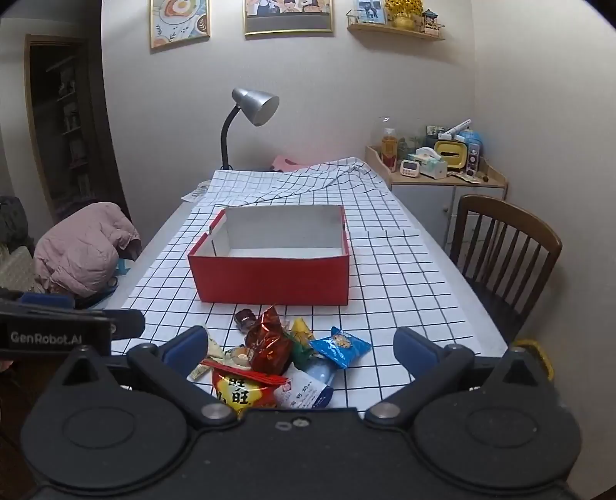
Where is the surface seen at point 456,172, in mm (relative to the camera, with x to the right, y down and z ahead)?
(706, -412, 1136)

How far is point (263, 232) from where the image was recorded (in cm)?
67.3

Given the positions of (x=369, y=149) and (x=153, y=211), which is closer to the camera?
(x=369, y=149)

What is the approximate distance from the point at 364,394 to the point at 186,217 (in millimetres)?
790

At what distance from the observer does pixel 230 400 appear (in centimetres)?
29.4

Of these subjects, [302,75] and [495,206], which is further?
[302,75]

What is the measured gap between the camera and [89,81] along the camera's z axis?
177.7 cm

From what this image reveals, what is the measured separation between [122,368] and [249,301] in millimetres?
454

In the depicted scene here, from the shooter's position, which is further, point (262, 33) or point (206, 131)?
point (206, 131)

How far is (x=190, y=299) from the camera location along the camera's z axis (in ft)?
1.781

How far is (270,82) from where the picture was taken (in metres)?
1.084

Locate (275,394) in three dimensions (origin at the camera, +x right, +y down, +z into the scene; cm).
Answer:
(-3.3, 15.5, 31.3)

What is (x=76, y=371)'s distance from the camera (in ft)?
0.208

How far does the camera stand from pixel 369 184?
1036 mm

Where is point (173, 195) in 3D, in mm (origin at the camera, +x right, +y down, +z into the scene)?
(-658, -340, 1332)

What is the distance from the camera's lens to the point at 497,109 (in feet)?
3.177

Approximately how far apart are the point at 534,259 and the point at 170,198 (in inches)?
64.26

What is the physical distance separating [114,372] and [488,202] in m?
1.129

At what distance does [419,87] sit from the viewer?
110.2 cm

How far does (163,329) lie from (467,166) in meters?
1.355

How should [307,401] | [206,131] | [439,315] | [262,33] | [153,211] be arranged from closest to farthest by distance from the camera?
[307,401], [439,315], [262,33], [206,131], [153,211]

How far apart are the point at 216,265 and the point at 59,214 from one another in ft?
11.186

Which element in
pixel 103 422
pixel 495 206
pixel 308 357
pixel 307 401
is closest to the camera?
pixel 103 422
